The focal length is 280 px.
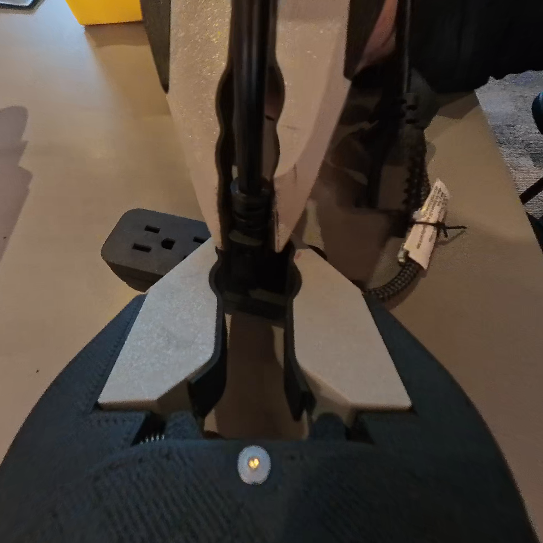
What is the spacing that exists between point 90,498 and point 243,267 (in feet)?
0.294

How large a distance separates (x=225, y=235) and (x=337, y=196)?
11.0 cm

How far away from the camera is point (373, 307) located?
9.2 cm

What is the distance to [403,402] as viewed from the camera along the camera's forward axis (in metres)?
0.066

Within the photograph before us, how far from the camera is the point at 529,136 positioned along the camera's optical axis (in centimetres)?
124.3

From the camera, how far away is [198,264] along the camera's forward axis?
0.109 m

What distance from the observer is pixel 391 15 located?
134 mm

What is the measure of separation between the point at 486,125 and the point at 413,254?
14.4cm

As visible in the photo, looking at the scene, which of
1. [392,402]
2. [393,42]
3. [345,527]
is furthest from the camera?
[393,42]

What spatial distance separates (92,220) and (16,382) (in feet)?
0.336

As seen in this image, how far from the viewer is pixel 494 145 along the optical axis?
217 millimetres

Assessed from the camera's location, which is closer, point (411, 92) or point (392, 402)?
point (392, 402)

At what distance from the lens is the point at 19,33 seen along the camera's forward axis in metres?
0.260

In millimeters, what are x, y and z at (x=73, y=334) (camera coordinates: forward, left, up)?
(156, 112, -35)

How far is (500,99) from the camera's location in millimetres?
1325

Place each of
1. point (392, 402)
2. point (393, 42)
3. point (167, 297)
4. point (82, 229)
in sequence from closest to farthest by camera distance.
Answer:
point (392, 402) → point (167, 297) → point (393, 42) → point (82, 229)

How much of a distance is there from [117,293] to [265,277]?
9.5cm

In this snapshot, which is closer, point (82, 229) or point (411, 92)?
point (411, 92)

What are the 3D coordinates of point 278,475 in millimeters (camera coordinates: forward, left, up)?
(50, -1, -35)

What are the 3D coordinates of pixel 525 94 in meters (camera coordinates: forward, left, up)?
(1.345, -1.147, 0.810)

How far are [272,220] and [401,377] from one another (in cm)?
6.7

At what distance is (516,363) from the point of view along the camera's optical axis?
0.158 meters

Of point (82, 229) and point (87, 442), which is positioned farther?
point (82, 229)
